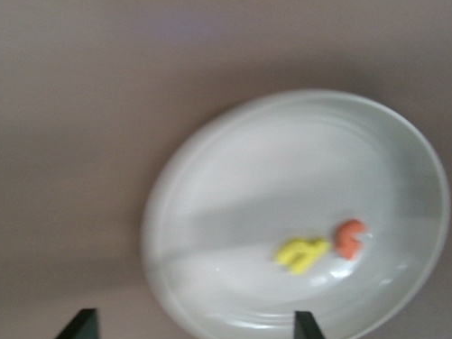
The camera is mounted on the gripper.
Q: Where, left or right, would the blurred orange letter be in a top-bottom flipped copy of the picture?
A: right
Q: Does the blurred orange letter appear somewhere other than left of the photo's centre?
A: yes
